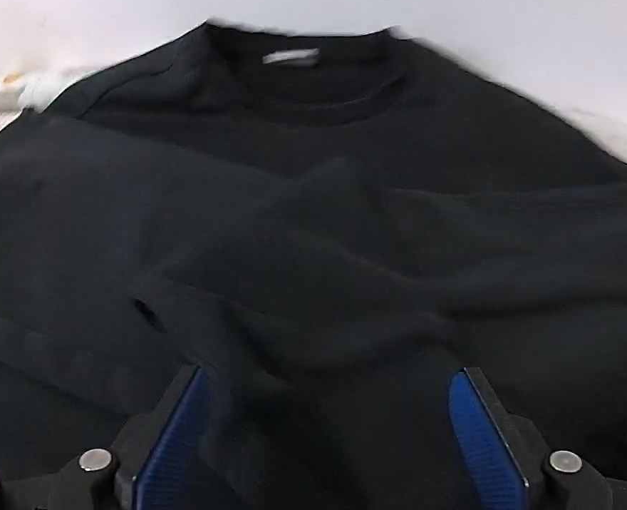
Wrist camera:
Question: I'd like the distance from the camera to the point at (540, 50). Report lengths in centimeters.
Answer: It's about 32.5 cm away.

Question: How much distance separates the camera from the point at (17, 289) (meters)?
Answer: It's roughly 0.200 m from the lens.

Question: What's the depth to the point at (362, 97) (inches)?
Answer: Maybe 12.7 in.

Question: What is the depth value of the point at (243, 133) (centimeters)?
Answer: That's 31.6 cm.

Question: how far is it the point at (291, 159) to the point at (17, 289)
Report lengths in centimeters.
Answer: The distance is about 19.3 cm.

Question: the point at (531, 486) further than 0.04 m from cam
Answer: Yes.

